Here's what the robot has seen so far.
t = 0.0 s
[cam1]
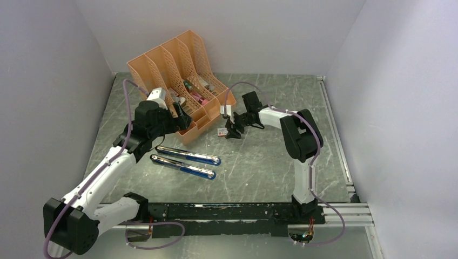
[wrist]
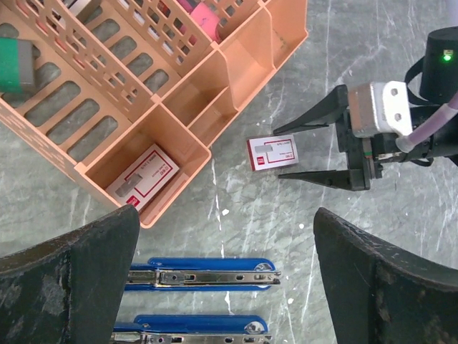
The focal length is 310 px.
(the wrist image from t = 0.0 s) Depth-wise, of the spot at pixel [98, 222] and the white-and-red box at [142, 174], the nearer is the spot at pixel [98, 222].
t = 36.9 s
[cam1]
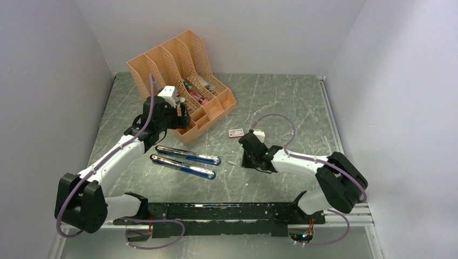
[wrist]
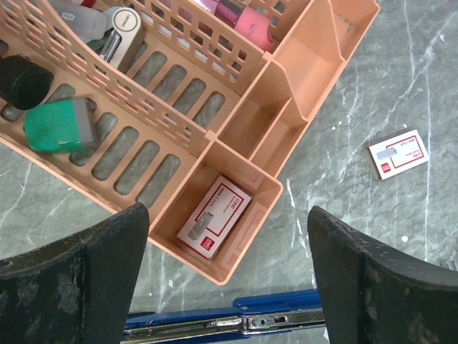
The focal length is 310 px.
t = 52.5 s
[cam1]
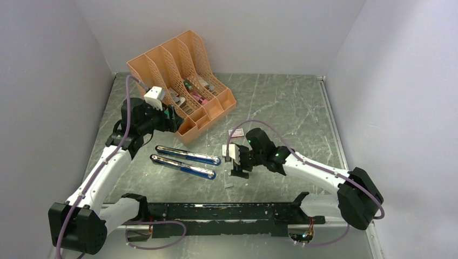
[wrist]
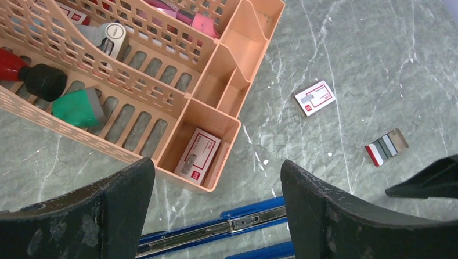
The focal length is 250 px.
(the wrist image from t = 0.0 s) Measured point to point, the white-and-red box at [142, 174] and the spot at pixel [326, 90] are 30.6 centimetres apart.
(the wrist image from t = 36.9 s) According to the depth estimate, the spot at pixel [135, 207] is 13.6 centimetres from the camera.
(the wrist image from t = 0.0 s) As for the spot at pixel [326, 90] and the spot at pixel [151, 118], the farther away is the spot at pixel [326, 90].
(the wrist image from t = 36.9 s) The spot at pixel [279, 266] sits 30.4 centimetres from the camera.
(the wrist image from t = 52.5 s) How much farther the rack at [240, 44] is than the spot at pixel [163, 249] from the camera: 10.2 centimetres.
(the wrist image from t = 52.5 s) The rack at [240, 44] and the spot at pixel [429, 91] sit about 40.5 centimetres from each other.
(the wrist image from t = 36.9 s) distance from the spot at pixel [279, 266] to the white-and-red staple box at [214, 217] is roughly 8.4 centimetres
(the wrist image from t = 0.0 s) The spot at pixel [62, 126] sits 30.0 centimetres from the camera.
